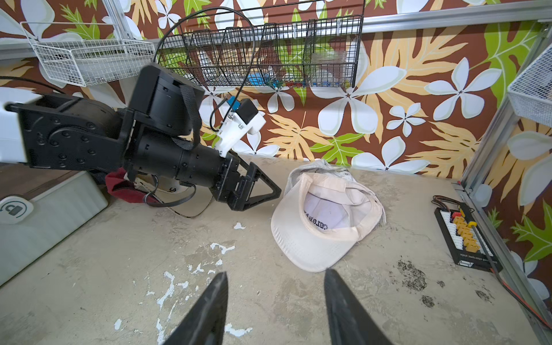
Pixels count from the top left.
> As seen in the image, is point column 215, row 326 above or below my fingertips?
below
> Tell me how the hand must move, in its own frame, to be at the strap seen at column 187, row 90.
102 mm left, 67 mm up, 173 mm forward
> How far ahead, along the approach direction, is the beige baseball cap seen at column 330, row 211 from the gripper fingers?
343 mm
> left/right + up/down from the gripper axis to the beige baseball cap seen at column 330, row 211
141 mm right, 219 mm down
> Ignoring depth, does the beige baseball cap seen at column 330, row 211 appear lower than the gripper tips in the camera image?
no
